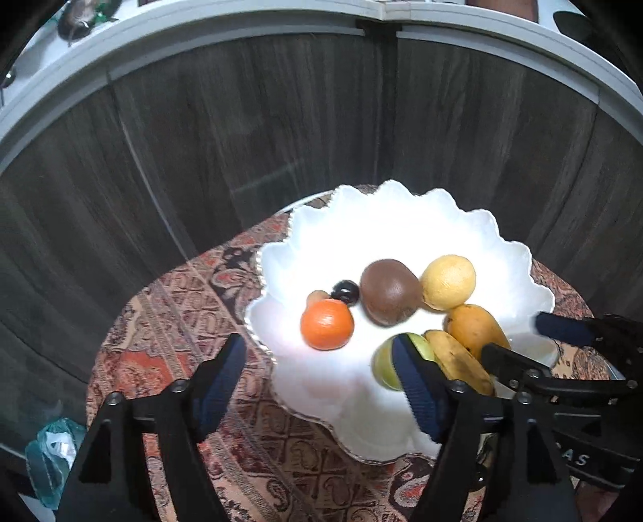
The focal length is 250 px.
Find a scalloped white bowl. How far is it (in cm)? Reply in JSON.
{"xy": [331, 243], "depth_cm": 26.3}
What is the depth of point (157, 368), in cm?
20.8
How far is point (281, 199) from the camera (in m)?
0.43
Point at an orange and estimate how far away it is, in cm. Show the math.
Pixel: (326, 325)
Edges: (301, 332), (352, 317)
Span in pixels = sqrt((352 - 301)^2 + (332 - 317)^2) = 53 px
Actual span ≈ 4.4 cm
Distance from the camera = focal length * actual span / span in pixels = 250 * 4.4 / 53 = 20.8 cm
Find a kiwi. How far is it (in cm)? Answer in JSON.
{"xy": [389, 288], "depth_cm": 19.8}
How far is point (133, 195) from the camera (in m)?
0.25
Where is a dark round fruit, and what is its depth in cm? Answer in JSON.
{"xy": [347, 292], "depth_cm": 23.1}
